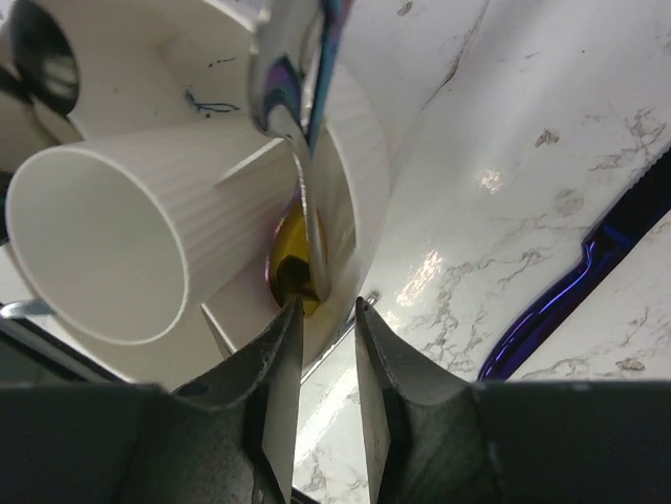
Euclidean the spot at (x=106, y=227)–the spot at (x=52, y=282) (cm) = 2.4
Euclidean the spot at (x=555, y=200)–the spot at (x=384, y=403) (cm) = 16.2
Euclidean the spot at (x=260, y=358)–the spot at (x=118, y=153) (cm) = 6.6
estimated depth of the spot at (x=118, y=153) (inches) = 4.3
